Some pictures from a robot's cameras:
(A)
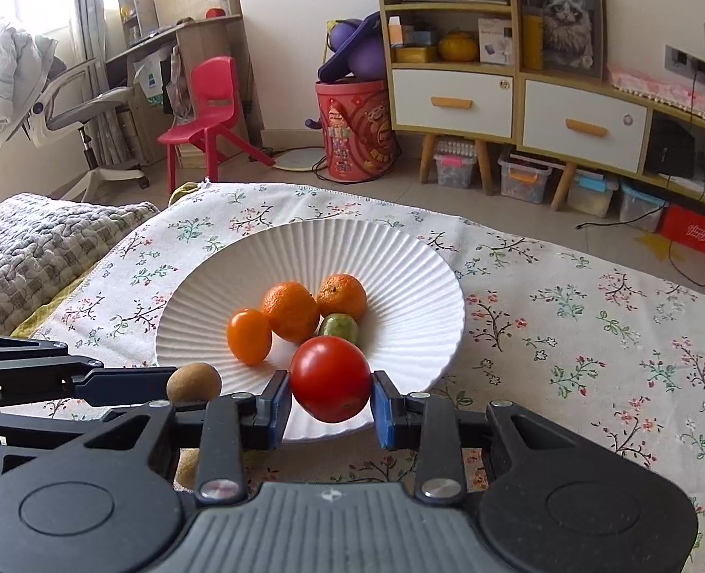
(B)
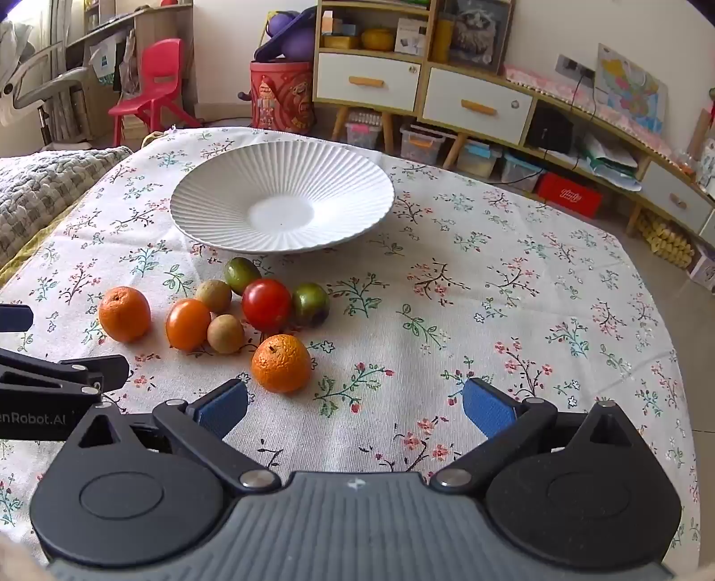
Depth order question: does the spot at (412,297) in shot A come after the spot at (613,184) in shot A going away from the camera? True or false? false
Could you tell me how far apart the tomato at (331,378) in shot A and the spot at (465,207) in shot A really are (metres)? The actual distance between the tomato at (331,378) in shot A and the spot at (465,207) in shot A is close to 1.050 m.
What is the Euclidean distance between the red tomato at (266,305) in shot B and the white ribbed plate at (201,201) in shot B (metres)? The distance from the red tomato at (266,305) in shot B to the white ribbed plate at (201,201) in shot B is 0.152 m.
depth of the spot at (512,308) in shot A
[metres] The scene depth at the spot at (512,308) in shot A is 0.285 m.
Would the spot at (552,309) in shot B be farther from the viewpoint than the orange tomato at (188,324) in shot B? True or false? true
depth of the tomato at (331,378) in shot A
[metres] The depth of the tomato at (331,378) in shot A is 0.132 m.
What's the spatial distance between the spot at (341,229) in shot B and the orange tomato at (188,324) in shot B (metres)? The estimated distance from the orange tomato at (188,324) in shot B to the spot at (341,229) in shot B is 0.139 m.
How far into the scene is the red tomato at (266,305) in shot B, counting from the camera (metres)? The z-distance from the camera to the red tomato at (266,305) in shot B is 0.214 m.
